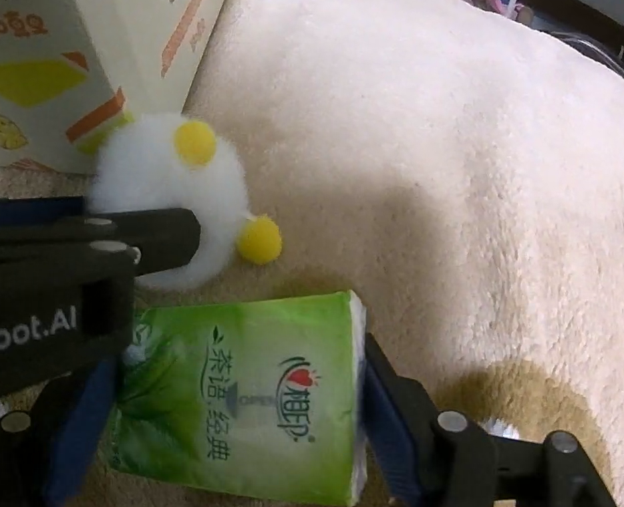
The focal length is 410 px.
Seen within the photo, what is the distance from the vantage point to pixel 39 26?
0.255 ft

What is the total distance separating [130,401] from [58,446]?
0.036m

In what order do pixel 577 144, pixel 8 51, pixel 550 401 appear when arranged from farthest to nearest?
pixel 577 144 > pixel 550 401 > pixel 8 51

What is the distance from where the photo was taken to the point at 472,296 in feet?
0.485

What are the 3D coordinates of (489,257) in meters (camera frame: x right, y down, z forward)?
(0.071, 0.002, 0.153)

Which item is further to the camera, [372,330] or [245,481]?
[372,330]

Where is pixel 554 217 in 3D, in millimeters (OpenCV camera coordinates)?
(110, -14, 162)

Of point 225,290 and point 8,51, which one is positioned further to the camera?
point 225,290

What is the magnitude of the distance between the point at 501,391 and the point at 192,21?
197 millimetres

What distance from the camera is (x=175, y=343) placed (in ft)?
0.327

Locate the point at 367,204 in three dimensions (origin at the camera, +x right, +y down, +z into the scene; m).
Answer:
(0.022, -0.019, 0.159)

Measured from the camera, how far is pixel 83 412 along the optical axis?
0.075 metres

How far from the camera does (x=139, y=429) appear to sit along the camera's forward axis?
0.310 ft

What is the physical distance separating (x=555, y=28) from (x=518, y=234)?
42.68 inches

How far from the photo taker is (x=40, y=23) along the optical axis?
77 millimetres

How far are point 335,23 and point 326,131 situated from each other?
0.079 m

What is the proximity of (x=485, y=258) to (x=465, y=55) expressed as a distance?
0.396 feet

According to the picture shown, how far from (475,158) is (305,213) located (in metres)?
0.082

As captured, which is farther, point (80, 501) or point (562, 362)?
point (562, 362)

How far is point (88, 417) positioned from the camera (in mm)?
77

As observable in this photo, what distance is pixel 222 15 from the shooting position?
19.9 centimetres

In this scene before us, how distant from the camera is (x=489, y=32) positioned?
0.213 m

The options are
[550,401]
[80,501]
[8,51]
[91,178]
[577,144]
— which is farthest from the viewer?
[577,144]
